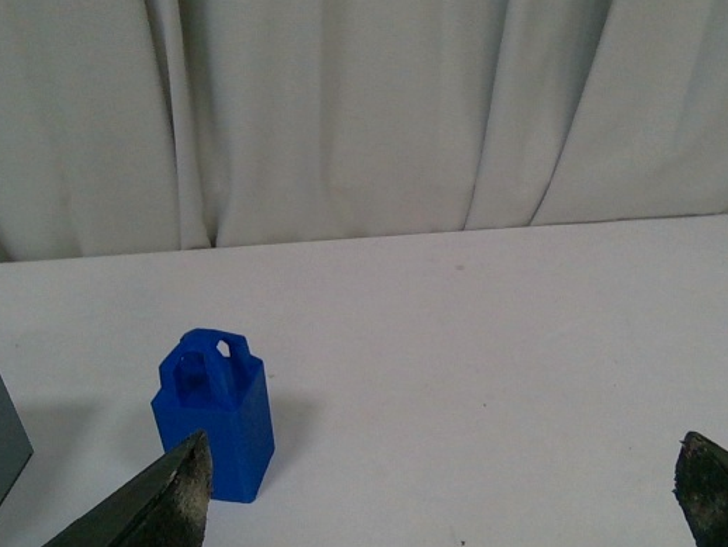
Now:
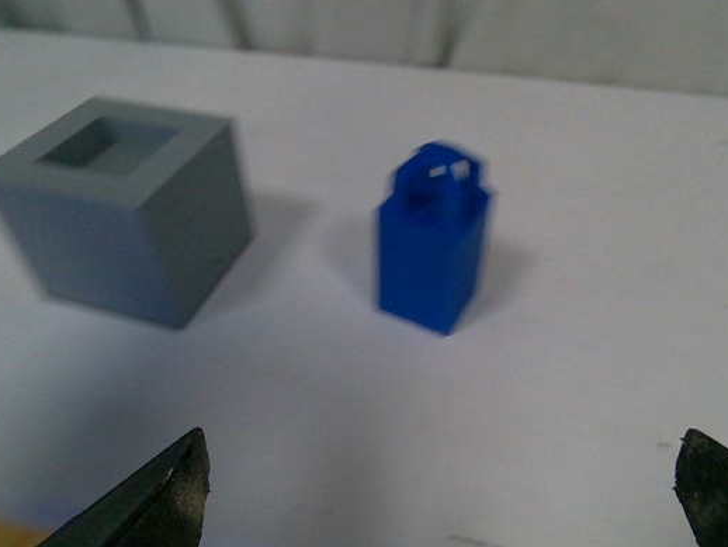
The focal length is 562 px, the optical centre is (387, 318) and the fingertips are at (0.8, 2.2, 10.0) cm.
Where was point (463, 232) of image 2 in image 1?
[240, 402]
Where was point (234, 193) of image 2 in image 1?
[2, 415]
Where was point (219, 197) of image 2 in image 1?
out of view
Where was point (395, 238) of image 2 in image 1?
[176, 423]
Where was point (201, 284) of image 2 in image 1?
out of view
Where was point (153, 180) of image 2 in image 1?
out of view
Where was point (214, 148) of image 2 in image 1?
out of view
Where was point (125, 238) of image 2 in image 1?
out of view
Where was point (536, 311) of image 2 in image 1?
[331, 452]
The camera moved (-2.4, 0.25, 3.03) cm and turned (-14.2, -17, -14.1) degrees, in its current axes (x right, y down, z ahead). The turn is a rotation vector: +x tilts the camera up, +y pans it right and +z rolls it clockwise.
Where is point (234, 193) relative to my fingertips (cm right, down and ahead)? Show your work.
Same point in image 1: (2, 415)
Lens distortion: small, but the parallax is too slight for a reliable depth
Estimated depth ≈ 31.8 cm
Right of the camera = (x - centre x) * depth / focal length = (234 - 387) * 31.8 / 562 = -8.7 cm
Down from the camera = (y - centre y) * depth / focal length = (193 - 318) * 31.8 / 562 = -7.1 cm
From the fingertips = (right, down, depth) - fingertips = (-8.7, -7.1, 31.8) - (0.8, 2.2, 10.0) = (-9.5, -9.3, 21.8) cm
If I closed now, would that point be between the fingertips? no
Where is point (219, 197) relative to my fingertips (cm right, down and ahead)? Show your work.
Same point in image 1: out of view, so can't triangulate
Estimated depth ≈ 30.5 cm
Right of the camera = (x - centre x) * depth / focal length = (219 - 387) * 30.5 / 562 = -9.1 cm
Down from the camera = (y - centre y) * depth / focal length = (197 - 318) * 30.5 / 562 = -6.6 cm
From the fingertips = (right, down, depth) - fingertips = (-9.1, -6.6, 30.5) - (0.8, 2.2, 10.0) = (-9.9, -8.8, 20.5) cm
If I closed now, would that point be between the fingertips? no
